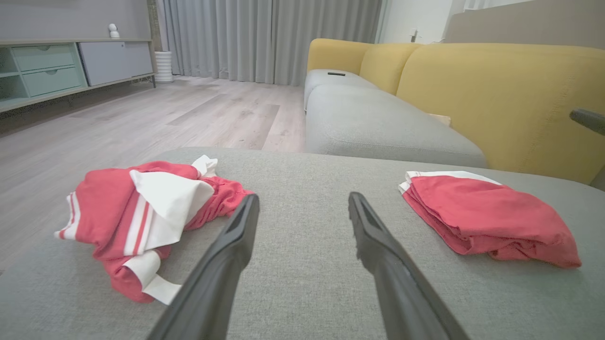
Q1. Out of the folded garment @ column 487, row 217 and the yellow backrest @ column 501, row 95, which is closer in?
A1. The folded garment.

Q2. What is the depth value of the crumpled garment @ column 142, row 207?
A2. 0.218 m.

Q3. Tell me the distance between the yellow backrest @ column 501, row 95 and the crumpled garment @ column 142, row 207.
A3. 1.038 m.

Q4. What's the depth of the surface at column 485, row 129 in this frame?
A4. 0.812 m.

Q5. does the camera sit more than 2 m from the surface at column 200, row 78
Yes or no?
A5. Yes.

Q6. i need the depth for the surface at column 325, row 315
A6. 0.202 m.

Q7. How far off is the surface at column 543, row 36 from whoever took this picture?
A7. 0.907 m.

